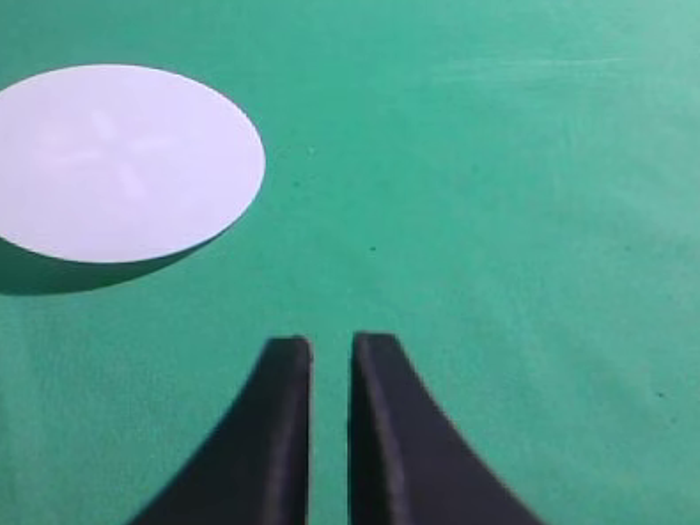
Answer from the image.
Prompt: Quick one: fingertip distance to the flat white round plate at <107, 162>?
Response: 23.8cm

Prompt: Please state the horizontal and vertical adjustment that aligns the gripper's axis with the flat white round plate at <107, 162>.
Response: 8.6cm left, then 4.5cm down

